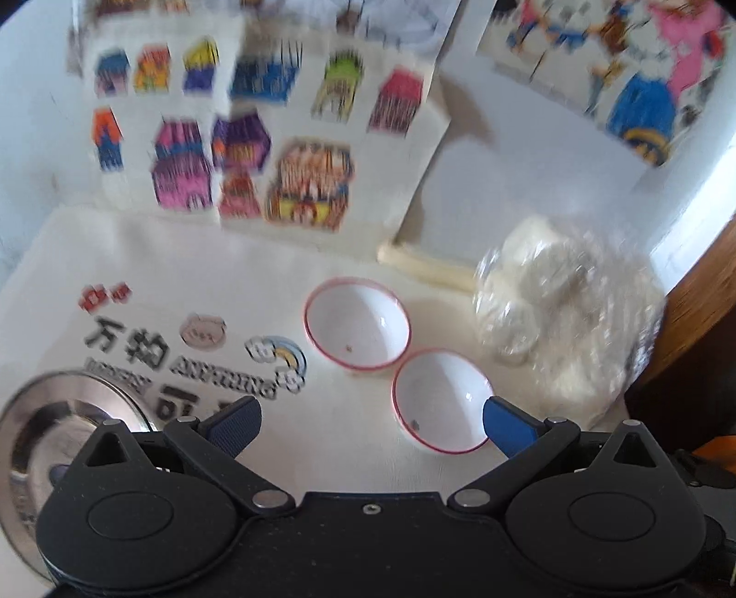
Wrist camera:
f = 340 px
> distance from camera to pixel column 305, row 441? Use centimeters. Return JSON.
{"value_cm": 24.5}
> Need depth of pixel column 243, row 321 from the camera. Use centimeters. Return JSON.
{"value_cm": 29.3}
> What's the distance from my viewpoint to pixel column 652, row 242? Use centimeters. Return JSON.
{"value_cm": 33.5}
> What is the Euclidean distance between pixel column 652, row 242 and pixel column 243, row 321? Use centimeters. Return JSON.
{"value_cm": 49.9}
